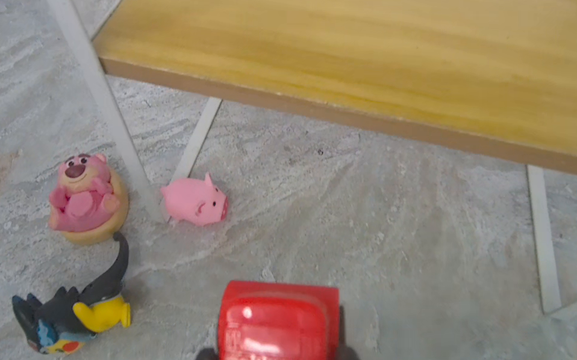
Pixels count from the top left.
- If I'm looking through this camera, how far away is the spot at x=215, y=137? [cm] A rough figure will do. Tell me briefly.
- The spot at x=215, y=137 sits 36 centimetres from the camera.
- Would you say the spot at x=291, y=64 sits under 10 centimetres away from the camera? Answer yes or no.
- No
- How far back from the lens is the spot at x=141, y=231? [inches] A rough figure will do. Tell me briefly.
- Seen from the camera, the spot at x=141, y=231 lies at a depth of 12 inches.
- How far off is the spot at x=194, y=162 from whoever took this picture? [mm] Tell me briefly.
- From the lens, the spot at x=194, y=162 is about 341 millimetres away.
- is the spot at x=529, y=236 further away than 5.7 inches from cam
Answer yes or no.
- Yes
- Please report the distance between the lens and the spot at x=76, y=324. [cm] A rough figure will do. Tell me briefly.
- The spot at x=76, y=324 is at a depth of 25 centimetres.
